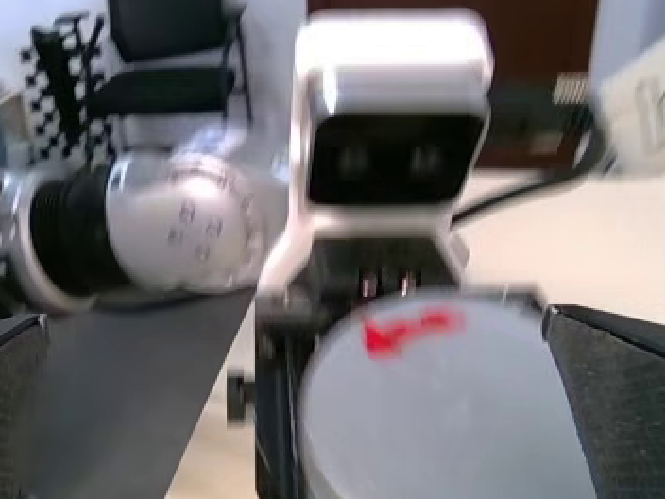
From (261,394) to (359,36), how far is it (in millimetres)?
89

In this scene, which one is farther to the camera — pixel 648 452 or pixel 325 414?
pixel 325 414

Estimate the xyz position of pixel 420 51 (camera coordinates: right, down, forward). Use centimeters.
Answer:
(2.0, -4.6, 17.8)

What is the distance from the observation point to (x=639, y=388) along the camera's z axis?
0.09 metres

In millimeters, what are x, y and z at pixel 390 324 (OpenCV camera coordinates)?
(11, 15, 150)

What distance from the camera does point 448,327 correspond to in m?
0.15

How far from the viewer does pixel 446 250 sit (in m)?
0.21

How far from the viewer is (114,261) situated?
318 mm

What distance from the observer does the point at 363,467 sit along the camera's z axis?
118mm

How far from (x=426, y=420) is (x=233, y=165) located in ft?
0.70

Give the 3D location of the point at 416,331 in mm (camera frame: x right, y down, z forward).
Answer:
(16, 16, 146)

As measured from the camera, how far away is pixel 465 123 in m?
0.18

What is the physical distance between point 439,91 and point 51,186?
223 millimetres

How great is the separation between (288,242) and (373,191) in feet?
0.11

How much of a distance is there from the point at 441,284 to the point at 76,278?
193 millimetres

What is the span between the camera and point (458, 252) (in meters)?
0.23

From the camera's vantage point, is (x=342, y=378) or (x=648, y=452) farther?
(x=342, y=378)

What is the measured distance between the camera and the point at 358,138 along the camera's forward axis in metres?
0.18

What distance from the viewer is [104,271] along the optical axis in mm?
325
